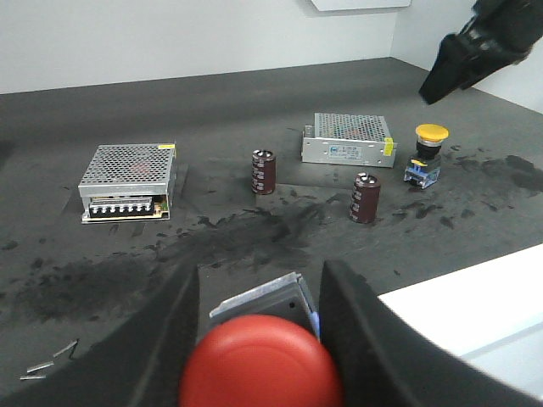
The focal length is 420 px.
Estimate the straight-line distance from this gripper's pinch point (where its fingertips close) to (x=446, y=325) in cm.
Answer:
26.5

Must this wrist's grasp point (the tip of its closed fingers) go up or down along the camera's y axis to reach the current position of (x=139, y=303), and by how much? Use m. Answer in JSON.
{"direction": "down", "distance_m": 0.076}

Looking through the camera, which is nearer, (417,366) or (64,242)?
(417,366)

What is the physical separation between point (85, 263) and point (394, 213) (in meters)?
0.345

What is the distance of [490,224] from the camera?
0.486 metres

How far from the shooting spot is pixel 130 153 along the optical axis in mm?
541

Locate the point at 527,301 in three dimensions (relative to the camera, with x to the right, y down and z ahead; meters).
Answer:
(0.222, 0.098, 0.356)

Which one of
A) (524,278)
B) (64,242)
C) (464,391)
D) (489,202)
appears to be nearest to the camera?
(464,391)

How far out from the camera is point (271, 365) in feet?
0.310

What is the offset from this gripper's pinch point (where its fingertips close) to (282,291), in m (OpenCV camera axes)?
(0.007, 0.010, 0.038)

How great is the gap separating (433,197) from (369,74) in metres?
0.549

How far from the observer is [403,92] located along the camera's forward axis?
2.916ft

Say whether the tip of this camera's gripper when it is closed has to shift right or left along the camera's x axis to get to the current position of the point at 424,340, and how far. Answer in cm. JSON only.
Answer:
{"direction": "right", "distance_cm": 3.0}

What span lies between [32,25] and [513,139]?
880mm

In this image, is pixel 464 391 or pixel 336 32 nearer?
pixel 464 391

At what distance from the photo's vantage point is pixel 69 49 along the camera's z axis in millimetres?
846

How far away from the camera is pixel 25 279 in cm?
39.9

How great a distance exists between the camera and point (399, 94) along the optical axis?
87.7cm

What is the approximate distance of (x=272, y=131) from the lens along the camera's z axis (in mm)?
705

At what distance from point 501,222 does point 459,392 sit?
0.494 m

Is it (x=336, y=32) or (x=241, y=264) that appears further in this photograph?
(x=336, y=32)

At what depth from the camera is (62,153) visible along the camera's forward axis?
62.2 cm

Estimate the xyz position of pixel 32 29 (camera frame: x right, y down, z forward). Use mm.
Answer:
(-437, -296, 803)

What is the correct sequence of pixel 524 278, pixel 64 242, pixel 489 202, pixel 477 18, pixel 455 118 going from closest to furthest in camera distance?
pixel 524 278
pixel 477 18
pixel 64 242
pixel 489 202
pixel 455 118

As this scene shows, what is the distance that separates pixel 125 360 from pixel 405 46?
116.4 cm

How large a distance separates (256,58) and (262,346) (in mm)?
971

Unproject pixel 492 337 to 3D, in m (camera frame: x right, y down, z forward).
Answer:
(0.175, 0.117, 0.324)
